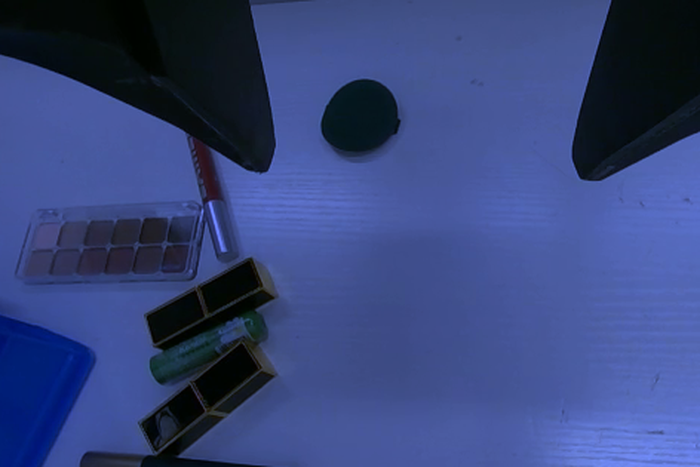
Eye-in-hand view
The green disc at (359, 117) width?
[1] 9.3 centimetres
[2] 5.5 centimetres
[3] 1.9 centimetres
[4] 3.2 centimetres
2
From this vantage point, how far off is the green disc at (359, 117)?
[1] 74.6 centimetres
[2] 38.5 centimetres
2
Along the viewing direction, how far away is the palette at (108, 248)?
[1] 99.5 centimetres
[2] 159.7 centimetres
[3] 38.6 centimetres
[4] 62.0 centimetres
3
